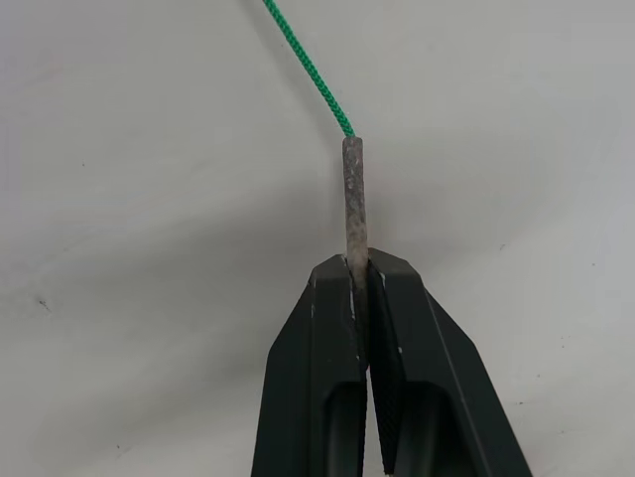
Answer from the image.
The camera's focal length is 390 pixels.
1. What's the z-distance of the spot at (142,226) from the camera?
10.7cm
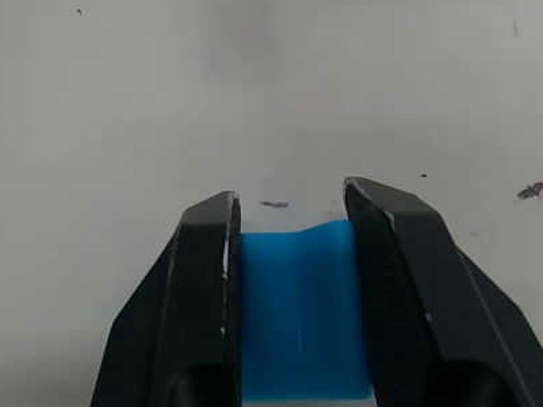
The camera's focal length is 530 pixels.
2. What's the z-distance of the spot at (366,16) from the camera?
13.0cm
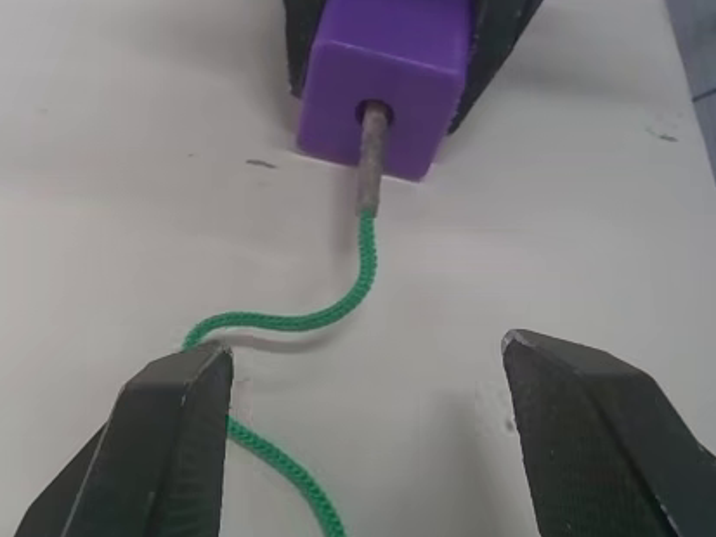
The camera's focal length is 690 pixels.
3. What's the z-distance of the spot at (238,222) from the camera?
13.2cm
